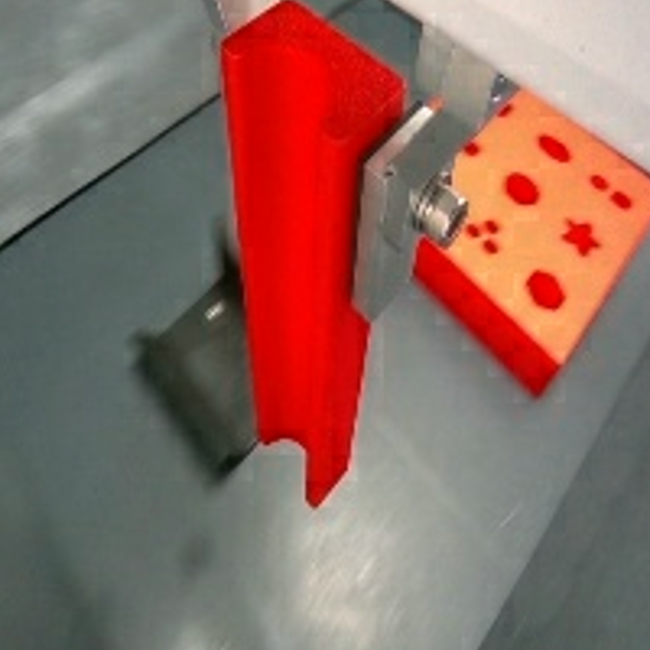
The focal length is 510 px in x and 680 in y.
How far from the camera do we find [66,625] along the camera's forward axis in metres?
0.341

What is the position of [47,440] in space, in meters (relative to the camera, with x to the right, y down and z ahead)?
(-0.238, 0.074, 0.418)

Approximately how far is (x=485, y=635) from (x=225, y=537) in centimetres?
20.9

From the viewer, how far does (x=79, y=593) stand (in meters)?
0.371

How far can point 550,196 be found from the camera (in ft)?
1.738

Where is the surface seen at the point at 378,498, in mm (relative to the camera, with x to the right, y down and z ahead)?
(45, 110, 429)

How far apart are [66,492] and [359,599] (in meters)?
0.245

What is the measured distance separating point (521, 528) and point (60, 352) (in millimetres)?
424

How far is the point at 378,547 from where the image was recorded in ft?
1.353

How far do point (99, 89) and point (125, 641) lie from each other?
0.420 meters

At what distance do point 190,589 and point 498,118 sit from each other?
48.1 centimetres

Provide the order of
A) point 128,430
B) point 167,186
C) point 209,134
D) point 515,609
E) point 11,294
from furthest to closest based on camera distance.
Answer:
1. point 209,134
2. point 167,186
3. point 11,294
4. point 128,430
5. point 515,609

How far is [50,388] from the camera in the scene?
1.439 feet

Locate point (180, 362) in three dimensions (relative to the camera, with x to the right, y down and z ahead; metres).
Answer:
(-0.131, 0.025, 0.453)

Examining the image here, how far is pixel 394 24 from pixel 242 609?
23.96 inches

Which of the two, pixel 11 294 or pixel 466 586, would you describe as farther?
pixel 11 294

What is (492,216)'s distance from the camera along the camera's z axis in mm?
510

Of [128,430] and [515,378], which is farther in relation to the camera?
[515,378]

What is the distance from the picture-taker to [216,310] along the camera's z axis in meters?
0.480

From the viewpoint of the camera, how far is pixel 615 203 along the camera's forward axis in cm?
53.5

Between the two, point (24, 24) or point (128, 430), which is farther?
point (24, 24)

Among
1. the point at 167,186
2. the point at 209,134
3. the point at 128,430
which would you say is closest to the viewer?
the point at 128,430

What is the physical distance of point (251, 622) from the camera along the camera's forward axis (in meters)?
0.378
